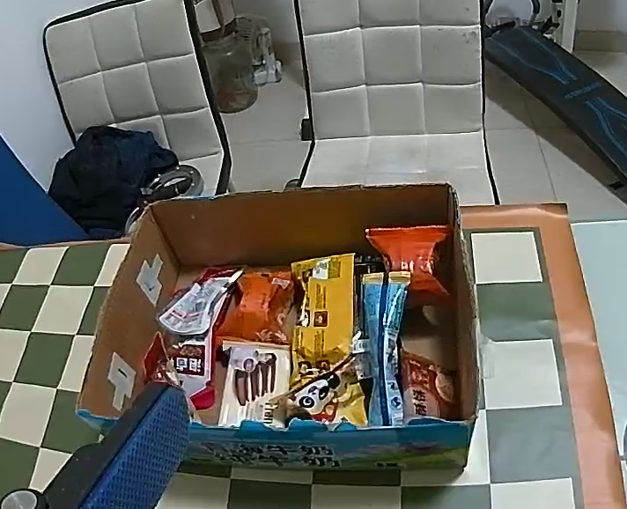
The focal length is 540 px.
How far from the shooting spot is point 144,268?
58.2cm

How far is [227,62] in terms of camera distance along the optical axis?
2.099m

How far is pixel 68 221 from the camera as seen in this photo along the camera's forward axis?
44.55 inches

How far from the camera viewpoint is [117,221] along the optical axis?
3.964ft

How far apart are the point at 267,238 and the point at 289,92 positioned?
178.7 cm

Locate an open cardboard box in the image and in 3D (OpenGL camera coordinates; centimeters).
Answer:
(291, 210), at (-2.3, 4.7, -57.6)

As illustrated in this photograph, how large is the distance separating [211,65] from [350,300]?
1834mm

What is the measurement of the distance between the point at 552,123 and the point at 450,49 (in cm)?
96.4

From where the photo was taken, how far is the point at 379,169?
1193 millimetres

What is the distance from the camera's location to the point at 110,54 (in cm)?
117.8

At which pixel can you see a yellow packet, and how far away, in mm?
(324, 315), 535 mm

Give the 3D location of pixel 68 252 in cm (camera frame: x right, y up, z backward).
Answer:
(-36.2, 0.0, -73.9)

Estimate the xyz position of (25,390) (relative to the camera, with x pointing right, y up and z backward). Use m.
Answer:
(-0.366, -0.168, -0.596)

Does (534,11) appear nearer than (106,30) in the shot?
No

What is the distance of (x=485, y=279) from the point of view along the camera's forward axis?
0.581 meters

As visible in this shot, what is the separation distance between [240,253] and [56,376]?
0.278 metres

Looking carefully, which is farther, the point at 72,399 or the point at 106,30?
the point at 106,30

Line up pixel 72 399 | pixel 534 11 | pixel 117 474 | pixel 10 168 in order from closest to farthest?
pixel 117 474 → pixel 72 399 → pixel 10 168 → pixel 534 11

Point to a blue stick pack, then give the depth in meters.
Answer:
[387,348], 0.468 meters

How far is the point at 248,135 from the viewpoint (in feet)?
6.933
